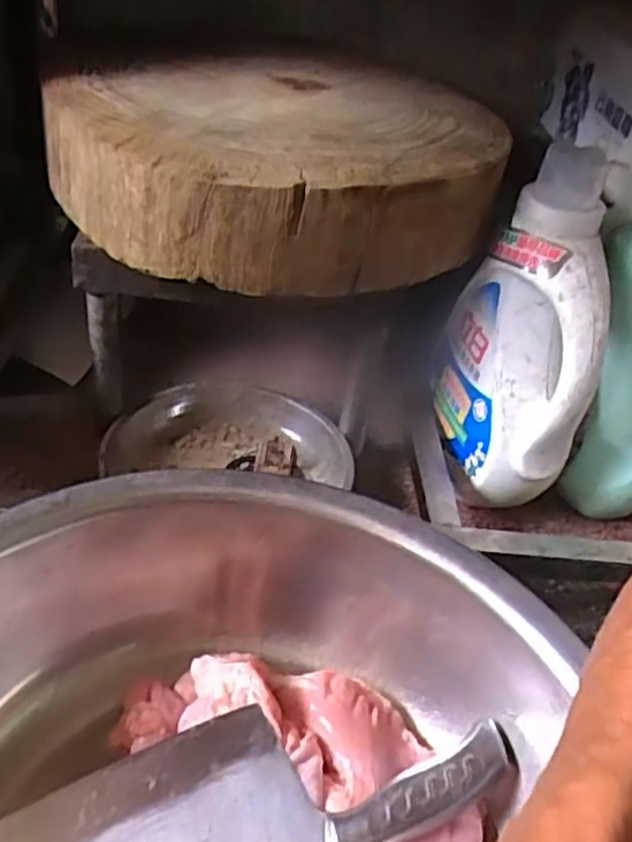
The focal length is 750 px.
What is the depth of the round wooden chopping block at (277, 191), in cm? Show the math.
Endpoints: (47, 173), (504, 173)
Actual size ≈ 36.4 cm
Apparent size = 504 − 47 = 457 px
Distance from the camera = focal length × actual size ÷ apparent size = 750 × 36.4 ÷ 457 = 59.7 cm
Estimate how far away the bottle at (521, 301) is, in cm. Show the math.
Endpoints: (560, 139), (493, 507)
Actual size ≈ 29.7 cm
Apparent size = √((560 − 493)² + (507 − 139)²) = 374 px
Distance from the camera = focal length × actual size ÷ apparent size = 750 × 29.7 ÷ 374 = 59.6 cm
